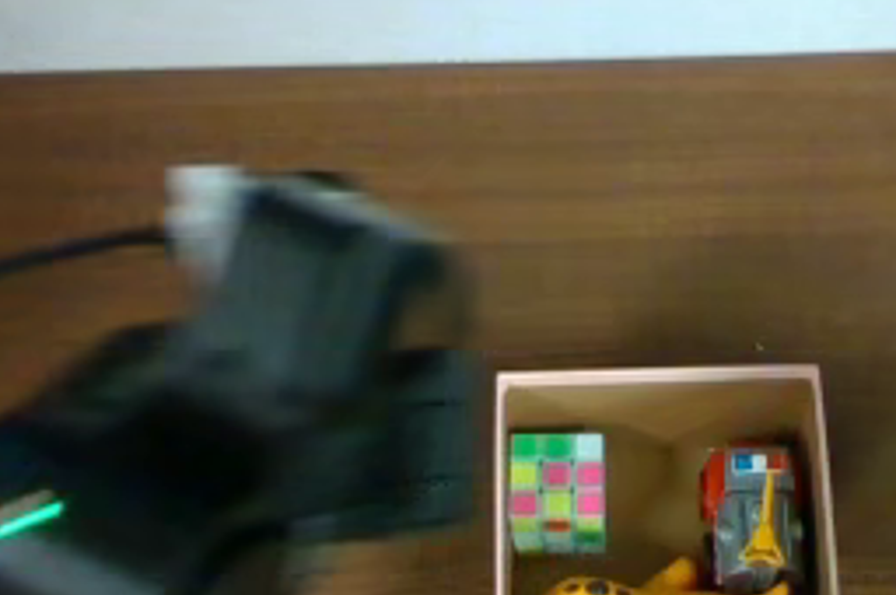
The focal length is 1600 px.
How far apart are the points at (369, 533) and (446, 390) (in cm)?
6.1
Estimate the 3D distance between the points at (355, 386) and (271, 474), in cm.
4.2
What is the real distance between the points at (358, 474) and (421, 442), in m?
0.031
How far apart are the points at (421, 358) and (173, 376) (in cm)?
15.9
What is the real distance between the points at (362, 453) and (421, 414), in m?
0.031
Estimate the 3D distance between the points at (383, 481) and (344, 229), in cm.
14.9
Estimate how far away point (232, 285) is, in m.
0.433
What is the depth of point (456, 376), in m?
0.592
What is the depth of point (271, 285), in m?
0.430
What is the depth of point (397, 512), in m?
0.575
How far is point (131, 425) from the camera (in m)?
0.445
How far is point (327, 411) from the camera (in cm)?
46.0
